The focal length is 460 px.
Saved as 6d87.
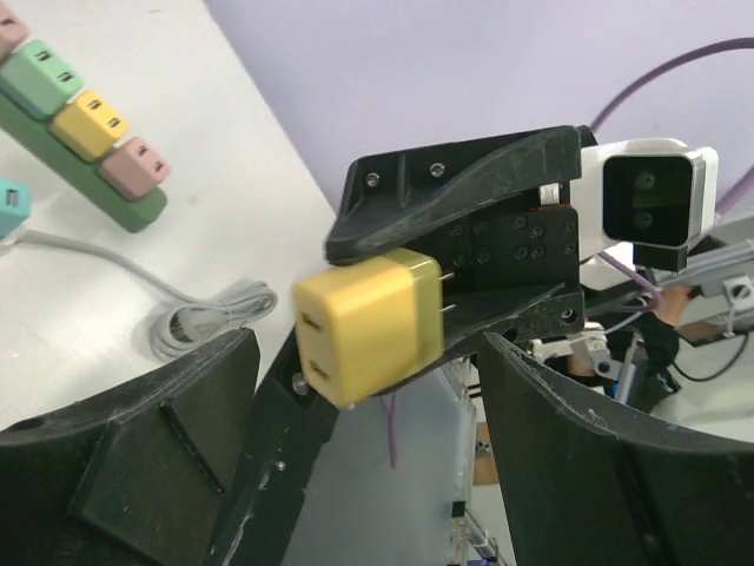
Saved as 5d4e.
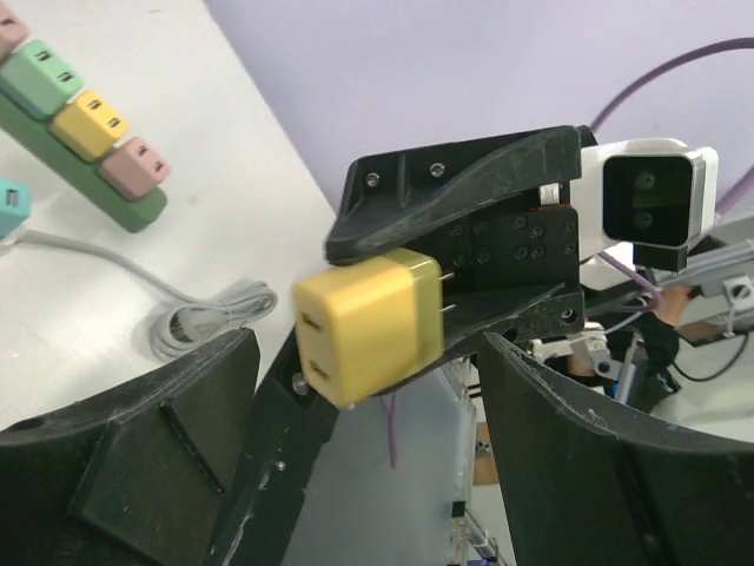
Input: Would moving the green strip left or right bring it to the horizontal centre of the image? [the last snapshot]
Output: right
